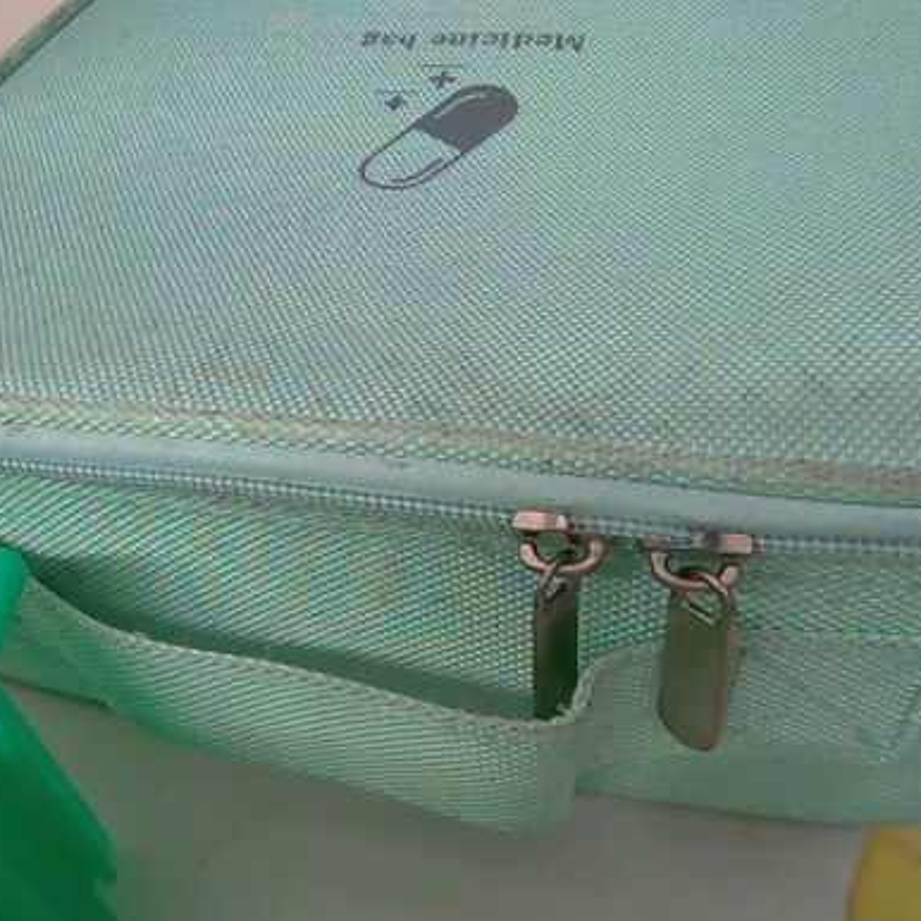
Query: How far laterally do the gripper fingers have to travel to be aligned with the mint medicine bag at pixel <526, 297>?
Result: 0.8 in right, roughly.
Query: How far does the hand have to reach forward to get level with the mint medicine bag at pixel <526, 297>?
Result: About 3.1 in along the axis.
